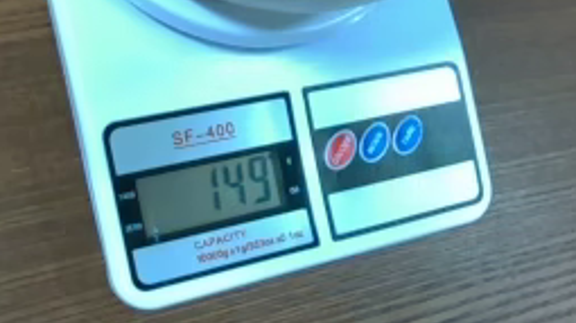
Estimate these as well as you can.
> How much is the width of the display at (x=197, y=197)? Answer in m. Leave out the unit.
0.020
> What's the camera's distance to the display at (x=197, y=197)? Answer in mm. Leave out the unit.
246
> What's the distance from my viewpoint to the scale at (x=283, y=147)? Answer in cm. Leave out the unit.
25.7
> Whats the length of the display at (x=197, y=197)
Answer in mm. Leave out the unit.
49
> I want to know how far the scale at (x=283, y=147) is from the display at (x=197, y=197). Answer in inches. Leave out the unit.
1.4
